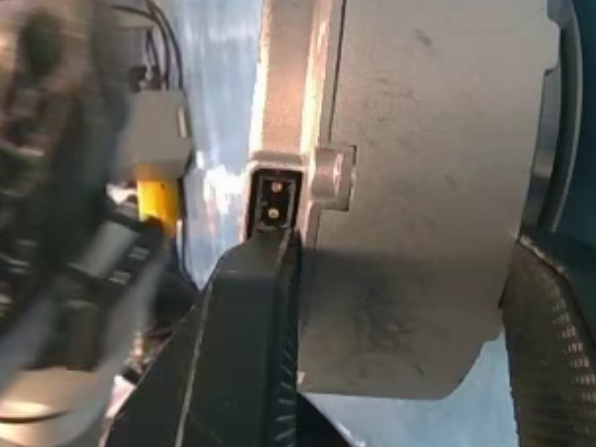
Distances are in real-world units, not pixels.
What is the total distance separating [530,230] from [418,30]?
2.7 centimetres

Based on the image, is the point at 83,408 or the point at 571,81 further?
the point at 83,408

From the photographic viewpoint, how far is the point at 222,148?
1.913 ft

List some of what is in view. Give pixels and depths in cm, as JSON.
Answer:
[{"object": "motor housing", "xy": [426, 85], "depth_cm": 8.8}]

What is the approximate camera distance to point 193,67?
2.232 ft

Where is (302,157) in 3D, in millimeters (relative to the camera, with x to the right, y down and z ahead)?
(1, -8, 97)

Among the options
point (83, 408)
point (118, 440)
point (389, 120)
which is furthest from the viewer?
point (83, 408)

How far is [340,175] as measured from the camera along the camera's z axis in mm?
90

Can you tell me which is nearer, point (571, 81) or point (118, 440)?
point (118, 440)

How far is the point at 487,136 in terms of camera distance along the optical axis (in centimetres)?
8.8

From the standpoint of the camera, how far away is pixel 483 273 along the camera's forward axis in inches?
3.70

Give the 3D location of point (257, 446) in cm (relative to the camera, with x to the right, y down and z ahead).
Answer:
(-0.3, 1.8, 6.4)

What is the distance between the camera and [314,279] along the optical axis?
95 millimetres

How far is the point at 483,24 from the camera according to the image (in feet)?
0.290

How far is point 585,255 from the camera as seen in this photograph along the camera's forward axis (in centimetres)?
8.2

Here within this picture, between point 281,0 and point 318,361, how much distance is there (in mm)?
49

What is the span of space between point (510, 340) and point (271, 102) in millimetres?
43
